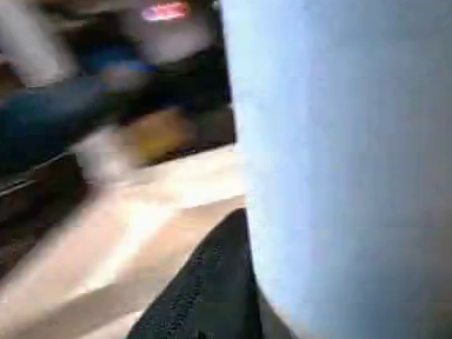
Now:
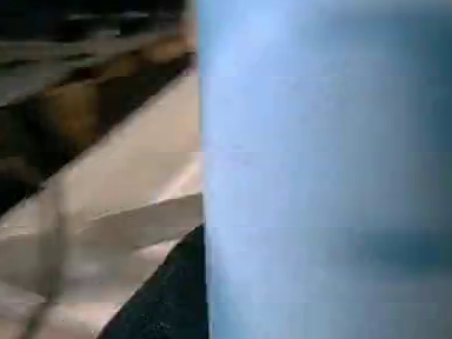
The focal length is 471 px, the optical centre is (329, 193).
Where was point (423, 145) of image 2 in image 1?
out of view
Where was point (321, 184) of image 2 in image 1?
out of view
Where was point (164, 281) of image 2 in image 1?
on the gripper
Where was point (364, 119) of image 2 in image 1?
out of view
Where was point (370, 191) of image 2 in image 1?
out of view
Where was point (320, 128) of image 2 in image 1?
out of view
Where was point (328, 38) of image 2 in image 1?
out of view
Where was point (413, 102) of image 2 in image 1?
out of view
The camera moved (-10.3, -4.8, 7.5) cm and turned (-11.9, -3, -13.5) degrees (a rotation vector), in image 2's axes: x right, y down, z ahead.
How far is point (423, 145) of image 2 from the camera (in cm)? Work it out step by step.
In image 1: out of view, so can't triangulate
Estimated depth ≈ 5.1 cm
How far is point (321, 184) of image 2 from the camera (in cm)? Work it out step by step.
In image 1: out of view, so can't triangulate
Estimated depth ≈ 5.3 cm
